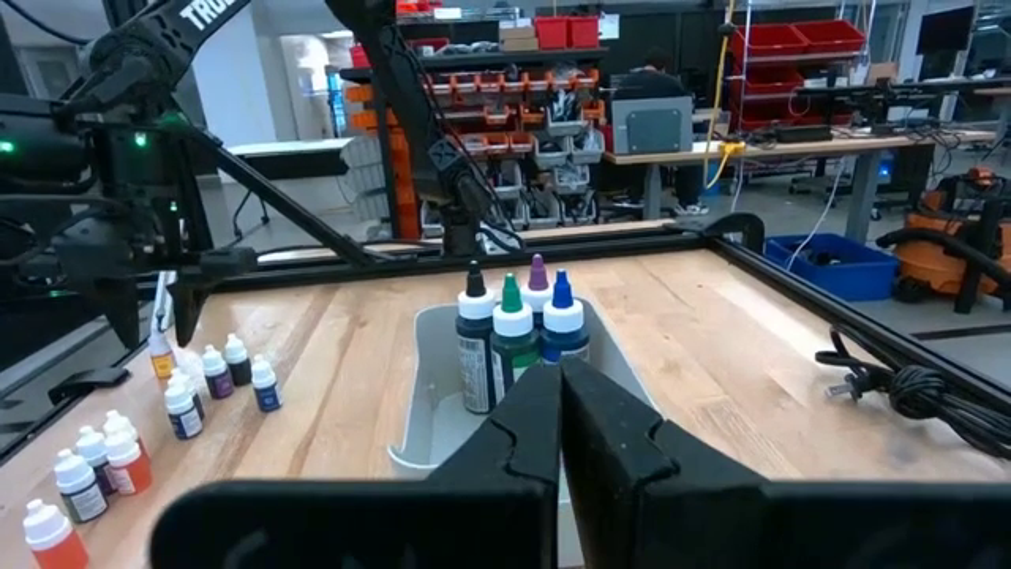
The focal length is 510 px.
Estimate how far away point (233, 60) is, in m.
4.201
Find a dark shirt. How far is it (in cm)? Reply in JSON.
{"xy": [648, 84], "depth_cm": 236.4}
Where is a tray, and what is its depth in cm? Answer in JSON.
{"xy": [439, 425], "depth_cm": 39.2}
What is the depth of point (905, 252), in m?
2.371
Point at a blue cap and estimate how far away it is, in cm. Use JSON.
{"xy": [563, 290], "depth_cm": 34.5}
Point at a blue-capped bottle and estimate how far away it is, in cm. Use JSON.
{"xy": [563, 337], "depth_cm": 34.7}
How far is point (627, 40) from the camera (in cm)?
427.8
